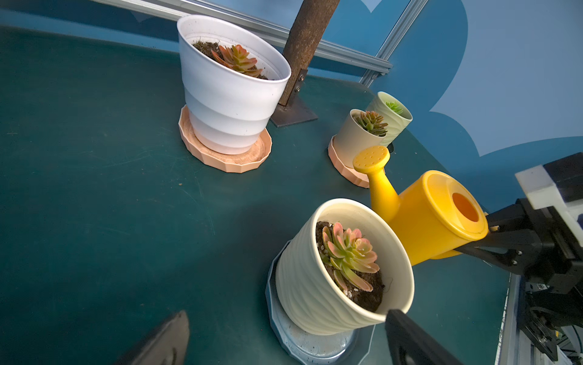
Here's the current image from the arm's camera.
the yellow watering can at (x=431, y=218) depth: 22.7 cm
sensor-to-point at (x=294, y=166) distance: 34.4 cm
depth of the succulent at (x=348, y=252): 18.2 cm
distance from camera to the point at (x=345, y=231): 19.3 cm
the point at (x=175, y=277) depth value: 19.1 cm
closest to lens, the point at (x=342, y=86) or the point at (x=348, y=244): the point at (x=348, y=244)
depth to the point at (x=157, y=282): 18.4 cm
distance the yellow watering can at (x=431, y=218) to the succulent at (x=348, y=252): 11.8 cm
